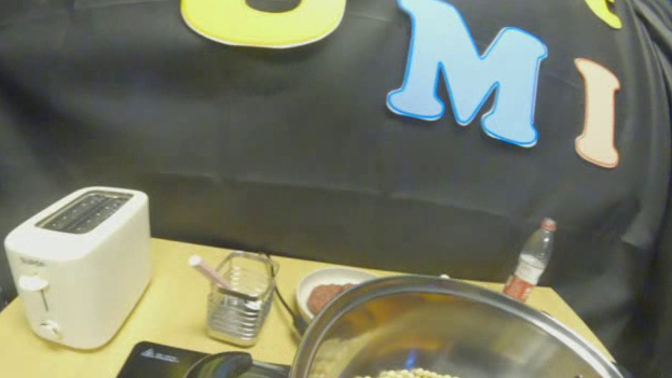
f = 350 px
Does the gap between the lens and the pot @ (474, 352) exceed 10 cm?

Yes

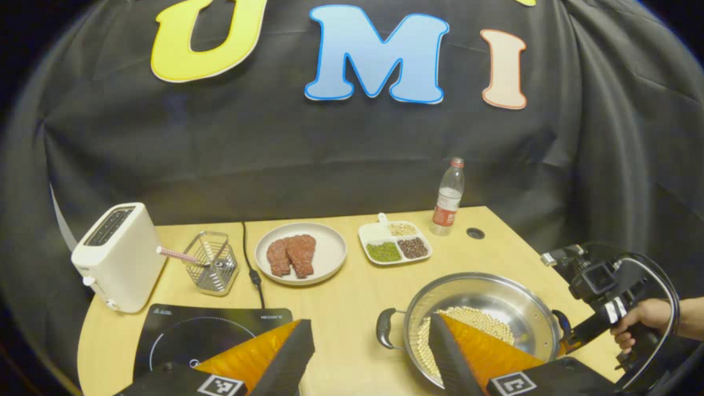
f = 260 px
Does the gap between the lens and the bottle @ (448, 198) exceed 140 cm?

No

